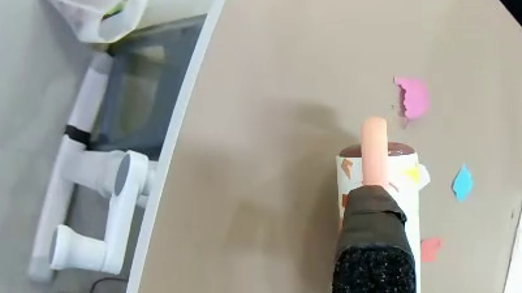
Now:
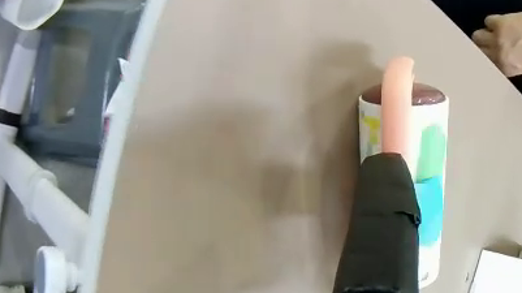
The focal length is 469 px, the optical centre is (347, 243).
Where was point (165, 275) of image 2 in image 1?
[252, 81]
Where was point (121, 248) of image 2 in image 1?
[223, 45]
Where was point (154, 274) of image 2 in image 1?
[244, 76]
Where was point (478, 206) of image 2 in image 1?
[516, 145]
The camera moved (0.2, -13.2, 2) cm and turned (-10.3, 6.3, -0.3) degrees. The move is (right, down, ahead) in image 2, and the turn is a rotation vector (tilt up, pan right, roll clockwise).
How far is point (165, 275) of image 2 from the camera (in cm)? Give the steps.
Match in image 1: (252, 81)
Lens distortion: too large to triangulate
Estimated depth ≈ 17.8 cm
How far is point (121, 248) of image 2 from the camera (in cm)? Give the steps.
Match in image 1: (223, 45)
Lens distortion: too large to triangulate
Estimated depth ≈ 16.0 cm
